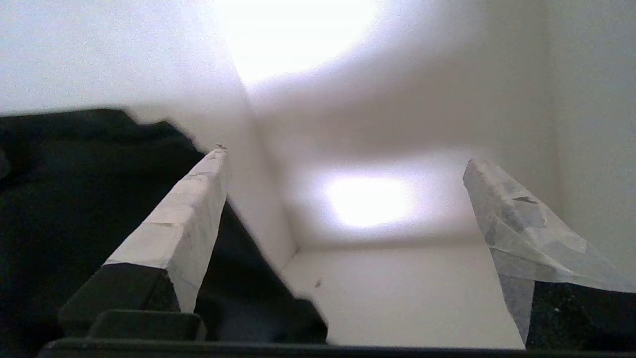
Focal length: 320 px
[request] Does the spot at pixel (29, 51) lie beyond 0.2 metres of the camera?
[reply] yes
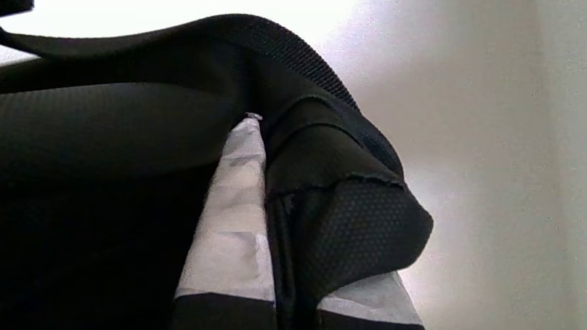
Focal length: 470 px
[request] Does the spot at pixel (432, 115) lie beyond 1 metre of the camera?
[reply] no
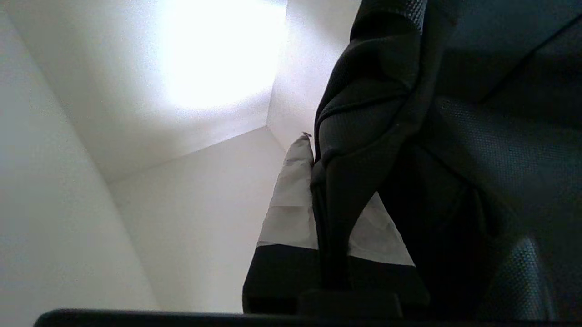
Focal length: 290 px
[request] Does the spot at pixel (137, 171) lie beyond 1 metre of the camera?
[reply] no
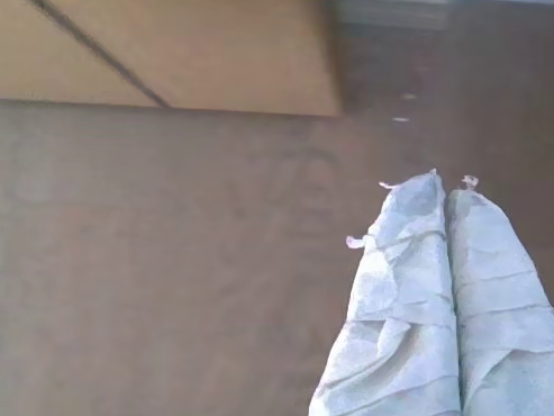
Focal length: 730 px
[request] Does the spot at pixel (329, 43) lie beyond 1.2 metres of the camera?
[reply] no
